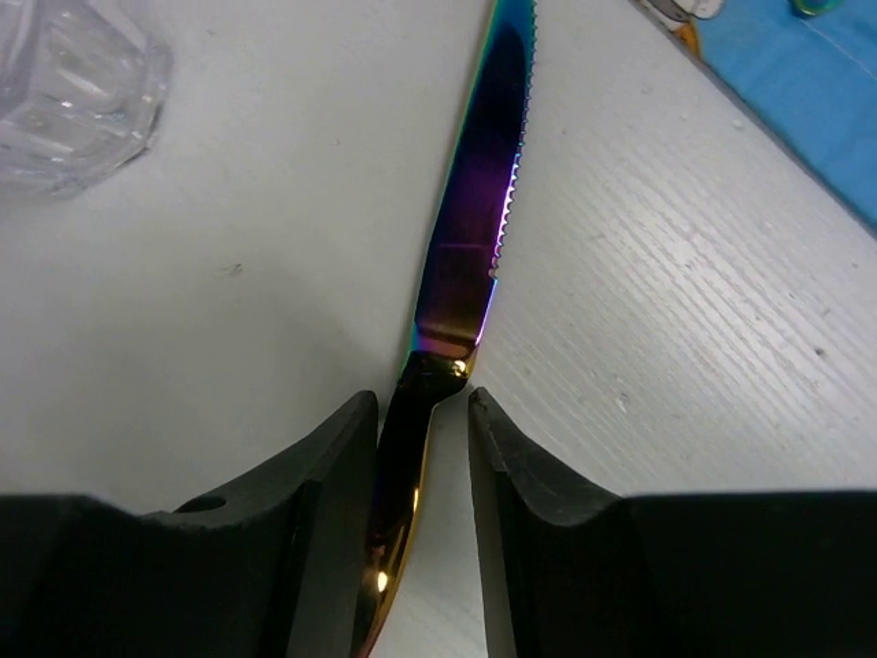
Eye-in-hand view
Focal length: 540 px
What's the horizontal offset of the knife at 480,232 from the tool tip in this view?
15 millimeters to the right.
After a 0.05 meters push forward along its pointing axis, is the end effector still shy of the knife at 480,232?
No.
